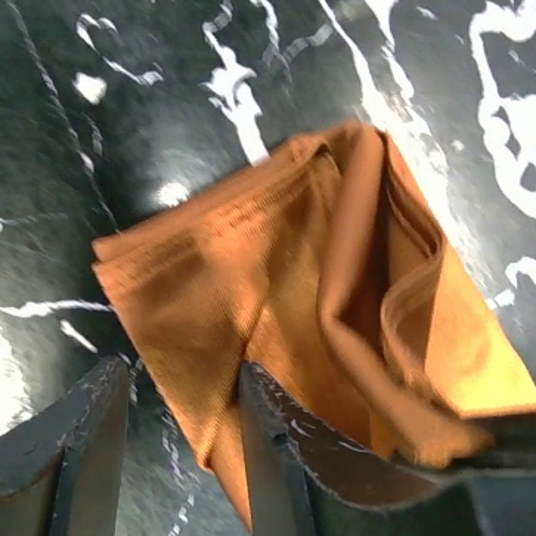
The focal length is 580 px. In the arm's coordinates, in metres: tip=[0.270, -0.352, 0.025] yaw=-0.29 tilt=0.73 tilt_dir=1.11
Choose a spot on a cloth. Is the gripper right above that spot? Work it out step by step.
Cloth: pixel (312, 268)
Going straight down, the gripper lands at: (186, 377)
Offset right in the picture ~ 0.032 m
Offset up in the picture ~ 0.029 m
Picture right, in the arm's axes = (cos(yaw), sin(yaw)) = (cos(-0.29), sin(-0.29)) = (0.958, -0.286)
Picture up, in the arm's axes = (-sin(yaw), cos(yaw)) = (0.286, 0.958)
Move = offset right * picture right + offset up * picture up = 0.032 * (0.958, -0.286) + 0.029 * (0.286, 0.958) = (0.039, 0.019) m
Goal = tip + move = (0.270, -0.352) + (0.039, 0.019) = (0.309, -0.333) m
Distance to move = sqrt(0.039**2 + 0.019**2) = 0.043 m
Lined up (within 0.02 m)? 0.043 >= 0.02, so no
